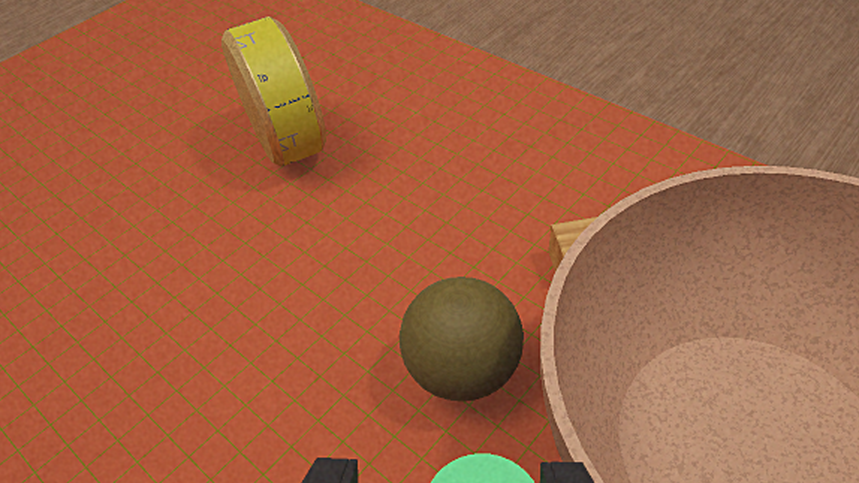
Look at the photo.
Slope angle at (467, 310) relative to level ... 11 degrees
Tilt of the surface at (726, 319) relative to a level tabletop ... 47 degrees
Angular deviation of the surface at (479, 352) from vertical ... 42 degrees
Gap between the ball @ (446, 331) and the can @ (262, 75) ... 0.138 m
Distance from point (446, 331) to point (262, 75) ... 0.190 m
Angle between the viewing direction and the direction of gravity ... 42 degrees
